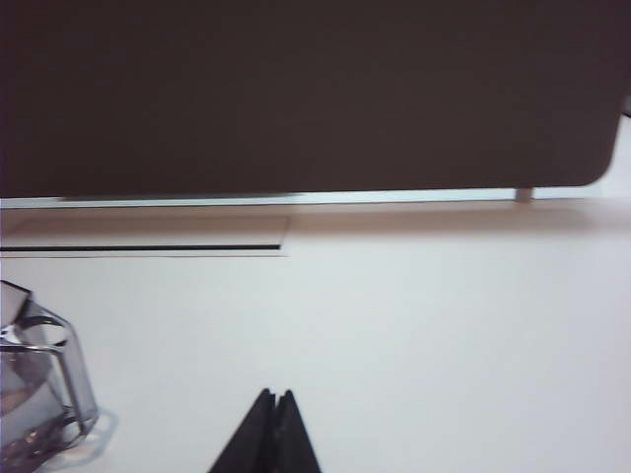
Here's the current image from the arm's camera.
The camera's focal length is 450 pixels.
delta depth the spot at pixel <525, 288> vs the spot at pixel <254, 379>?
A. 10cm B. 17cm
A
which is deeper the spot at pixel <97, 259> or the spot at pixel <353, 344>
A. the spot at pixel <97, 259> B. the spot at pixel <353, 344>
A
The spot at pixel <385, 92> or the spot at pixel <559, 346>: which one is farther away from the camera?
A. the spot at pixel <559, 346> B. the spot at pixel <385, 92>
B
